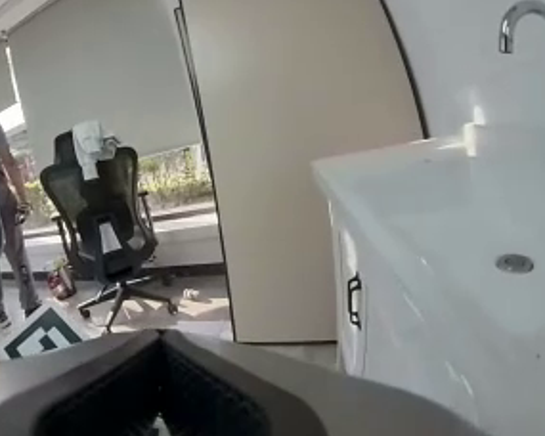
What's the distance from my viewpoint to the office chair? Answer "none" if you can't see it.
133.7 cm
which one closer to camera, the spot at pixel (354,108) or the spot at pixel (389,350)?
the spot at pixel (389,350)
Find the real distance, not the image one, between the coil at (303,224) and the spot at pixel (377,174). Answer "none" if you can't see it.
none
